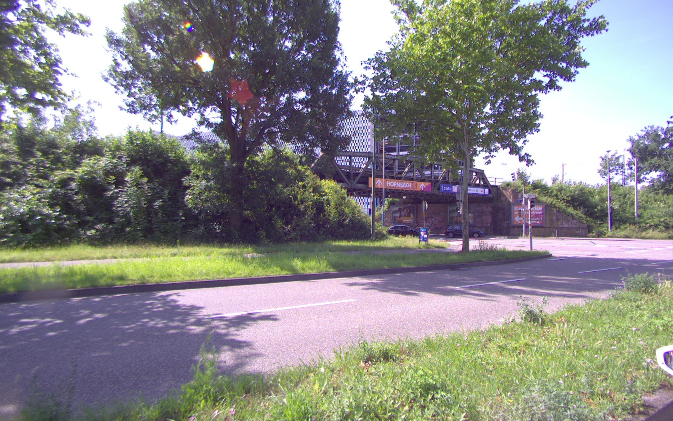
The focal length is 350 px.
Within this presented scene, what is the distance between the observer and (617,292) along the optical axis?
6.00 meters

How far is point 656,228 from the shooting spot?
42.7 meters

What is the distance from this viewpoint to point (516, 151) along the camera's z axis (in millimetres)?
18127

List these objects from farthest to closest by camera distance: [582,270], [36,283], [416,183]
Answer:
[416,183], [582,270], [36,283]

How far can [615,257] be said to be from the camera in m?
16.2

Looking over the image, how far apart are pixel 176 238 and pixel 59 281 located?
12281mm

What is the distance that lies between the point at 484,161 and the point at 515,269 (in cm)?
988

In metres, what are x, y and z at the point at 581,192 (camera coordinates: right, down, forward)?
(32.73, -2.70, 46.58)

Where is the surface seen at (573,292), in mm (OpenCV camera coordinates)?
(5090, 1666, 7503)

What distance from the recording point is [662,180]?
60.9 m

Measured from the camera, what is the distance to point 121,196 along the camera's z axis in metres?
20.8

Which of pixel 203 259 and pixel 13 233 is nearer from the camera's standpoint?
pixel 203 259

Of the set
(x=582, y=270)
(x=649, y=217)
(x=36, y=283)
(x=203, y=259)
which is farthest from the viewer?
(x=649, y=217)

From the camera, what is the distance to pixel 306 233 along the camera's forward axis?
75.3ft

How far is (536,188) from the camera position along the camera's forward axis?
1853 inches

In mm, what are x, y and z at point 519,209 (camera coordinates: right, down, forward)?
(23759, -477, 45352)

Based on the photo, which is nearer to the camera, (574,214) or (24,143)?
(24,143)

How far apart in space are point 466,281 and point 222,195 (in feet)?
49.4

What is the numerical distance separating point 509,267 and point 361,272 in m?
5.57

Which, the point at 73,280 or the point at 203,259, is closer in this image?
the point at 73,280

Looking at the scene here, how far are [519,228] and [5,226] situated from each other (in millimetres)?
49032

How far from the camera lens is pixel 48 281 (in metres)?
7.34

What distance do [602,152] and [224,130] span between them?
57.1 meters
